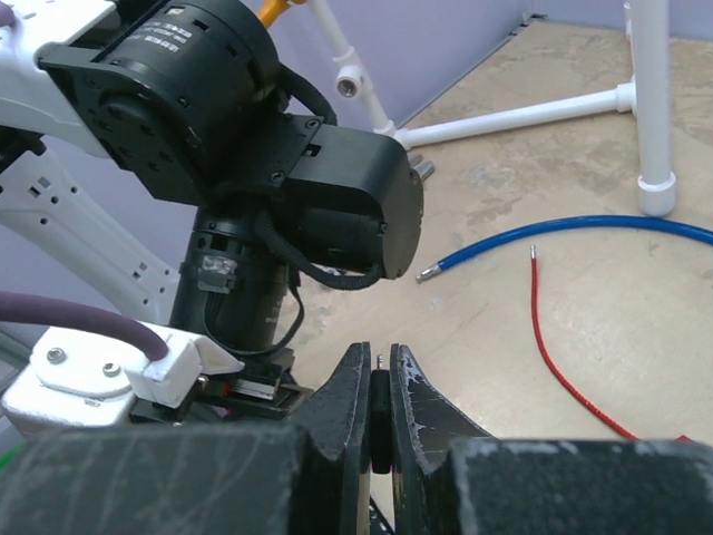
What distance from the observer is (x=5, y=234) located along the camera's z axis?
0.677 m

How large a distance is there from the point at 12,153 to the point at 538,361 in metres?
0.465

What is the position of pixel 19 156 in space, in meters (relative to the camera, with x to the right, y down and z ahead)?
(-0.248, -0.082, 0.372)

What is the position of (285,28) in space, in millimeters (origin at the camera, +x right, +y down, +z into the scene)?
(-105, -357, 734)

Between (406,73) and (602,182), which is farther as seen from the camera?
(406,73)

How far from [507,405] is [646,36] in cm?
32.6

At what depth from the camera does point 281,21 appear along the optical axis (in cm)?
72.6

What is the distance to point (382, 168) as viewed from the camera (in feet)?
0.693

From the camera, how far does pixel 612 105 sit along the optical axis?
1.972 ft

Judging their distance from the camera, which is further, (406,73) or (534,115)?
(406,73)

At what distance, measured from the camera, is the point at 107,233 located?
42.6 cm

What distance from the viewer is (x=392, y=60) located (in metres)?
0.840

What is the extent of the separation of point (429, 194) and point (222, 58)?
500 millimetres

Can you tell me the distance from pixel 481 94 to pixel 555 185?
0.273m

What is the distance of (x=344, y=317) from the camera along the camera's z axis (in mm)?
604

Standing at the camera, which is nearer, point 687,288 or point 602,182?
point 687,288

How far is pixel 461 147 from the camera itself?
2.339 feet

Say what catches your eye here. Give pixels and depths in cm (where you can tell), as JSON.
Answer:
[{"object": "black-headed key", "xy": [380, 416], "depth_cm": 8.7}, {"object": "red wire", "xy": [543, 350]}]
